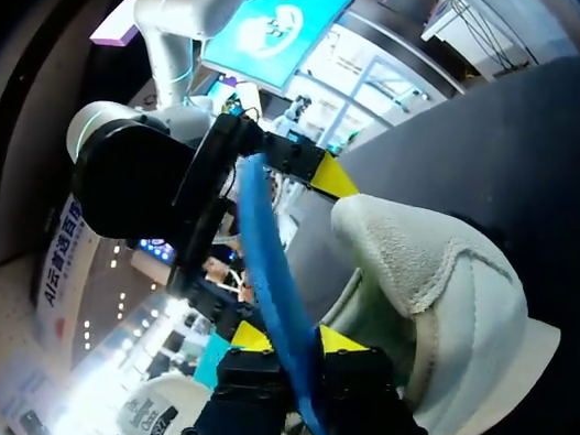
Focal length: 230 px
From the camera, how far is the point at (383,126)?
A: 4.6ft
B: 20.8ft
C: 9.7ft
A

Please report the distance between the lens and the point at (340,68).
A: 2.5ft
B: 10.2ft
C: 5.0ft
B

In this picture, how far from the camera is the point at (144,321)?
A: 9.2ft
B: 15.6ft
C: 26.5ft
B

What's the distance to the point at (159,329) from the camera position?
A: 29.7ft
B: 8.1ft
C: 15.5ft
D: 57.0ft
C

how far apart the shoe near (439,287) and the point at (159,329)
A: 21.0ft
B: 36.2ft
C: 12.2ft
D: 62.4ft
A

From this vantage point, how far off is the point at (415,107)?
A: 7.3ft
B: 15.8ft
A

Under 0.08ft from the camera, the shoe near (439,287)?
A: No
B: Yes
A

